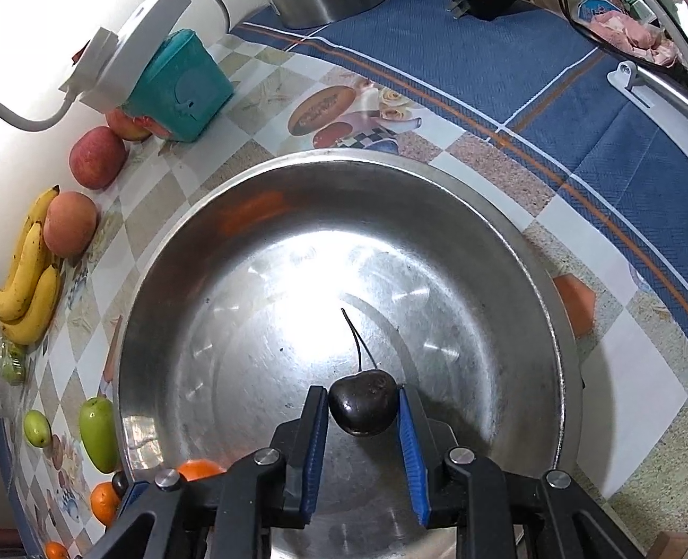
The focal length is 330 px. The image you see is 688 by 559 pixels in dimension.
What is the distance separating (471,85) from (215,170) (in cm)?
19.0

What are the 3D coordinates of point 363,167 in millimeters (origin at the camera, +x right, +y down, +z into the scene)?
(8, -50, 141)

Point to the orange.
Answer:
[200, 470]

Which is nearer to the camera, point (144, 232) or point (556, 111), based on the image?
point (556, 111)

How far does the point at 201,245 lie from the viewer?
17.7 centimetres

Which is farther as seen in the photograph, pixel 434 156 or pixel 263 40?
pixel 263 40

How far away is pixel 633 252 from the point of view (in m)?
0.114

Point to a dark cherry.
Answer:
(364,404)

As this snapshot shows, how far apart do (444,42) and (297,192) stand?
7.06 inches

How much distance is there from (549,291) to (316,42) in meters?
0.288

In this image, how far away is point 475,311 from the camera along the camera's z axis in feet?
0.431

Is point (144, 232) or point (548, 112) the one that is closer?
point (548, 112)

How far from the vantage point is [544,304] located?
96 mm

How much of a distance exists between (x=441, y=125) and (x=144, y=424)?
0.827ft

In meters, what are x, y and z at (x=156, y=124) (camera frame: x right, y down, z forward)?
(-0.164, -0.139, 0.227)

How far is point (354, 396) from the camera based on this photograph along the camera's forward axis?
0.114 m

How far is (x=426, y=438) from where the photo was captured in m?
0.083

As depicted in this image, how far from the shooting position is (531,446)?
94mm

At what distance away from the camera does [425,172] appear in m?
0.127
